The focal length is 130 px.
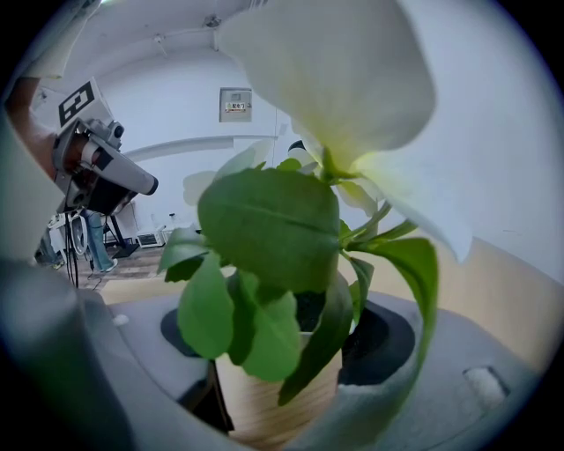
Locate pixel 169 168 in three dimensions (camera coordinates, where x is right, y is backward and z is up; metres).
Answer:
(-1.593, -1.488, 0.767)

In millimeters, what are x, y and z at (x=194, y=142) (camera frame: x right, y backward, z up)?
(-1196, -1470, 1102)

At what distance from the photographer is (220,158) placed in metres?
1.661

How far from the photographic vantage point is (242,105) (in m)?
1.421

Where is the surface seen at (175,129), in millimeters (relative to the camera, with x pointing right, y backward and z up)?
(-1415, -1277, 1252)

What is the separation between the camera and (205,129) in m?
1.399

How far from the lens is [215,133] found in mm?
1454

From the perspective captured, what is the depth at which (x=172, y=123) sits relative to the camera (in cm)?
123.9

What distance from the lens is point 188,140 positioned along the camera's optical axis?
1.425 m

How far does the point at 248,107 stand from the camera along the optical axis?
1453 mm

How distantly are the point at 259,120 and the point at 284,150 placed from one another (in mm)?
562

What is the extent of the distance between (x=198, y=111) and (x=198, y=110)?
13 mm

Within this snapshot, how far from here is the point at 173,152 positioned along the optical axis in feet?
4.683

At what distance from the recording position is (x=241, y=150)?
5.444ft
